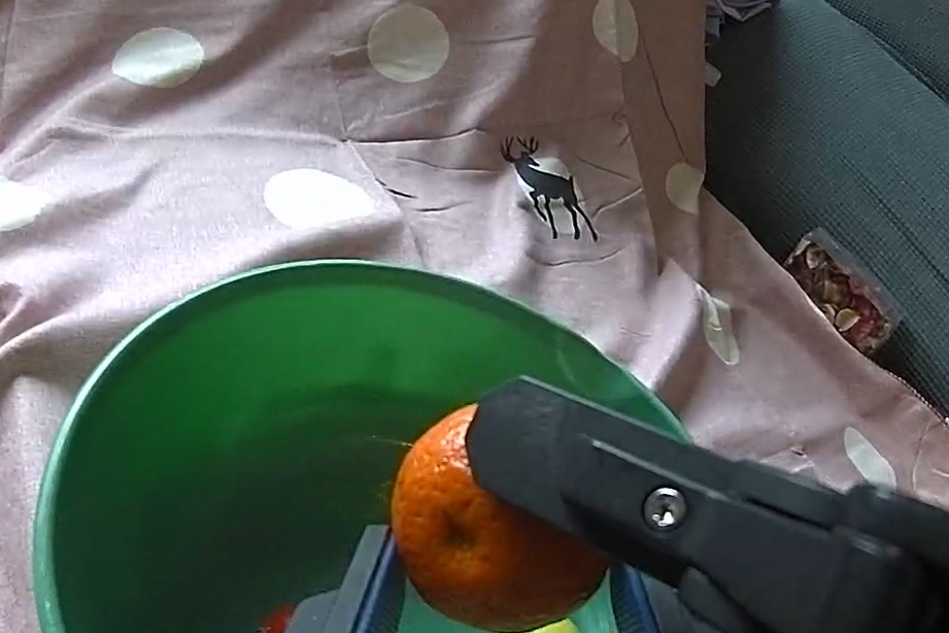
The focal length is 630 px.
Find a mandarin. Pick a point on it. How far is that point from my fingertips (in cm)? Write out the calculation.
Where the fingertips would meet: at (514, 551), depth ≈ 13.1 cm
Mandarin: at (481, 561), depth ≈ 10.5 cm
Forward = object depth − fingertip depth = 10.5 − 13.1 = -2.6 cm
Right of the fingertips ≈ -0.6 cm
Down from the fingertips ≈ -0.5 cm
Straight-line distance = √(forward² + right² + down²) = √((-2.6)² + (-0.6)² + (-0.5)²) = 2.7 cm
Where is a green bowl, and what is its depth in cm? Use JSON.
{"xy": [224, 459], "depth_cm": 20.9}
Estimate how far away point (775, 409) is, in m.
0.462
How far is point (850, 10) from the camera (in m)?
0.672
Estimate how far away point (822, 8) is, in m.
0.662
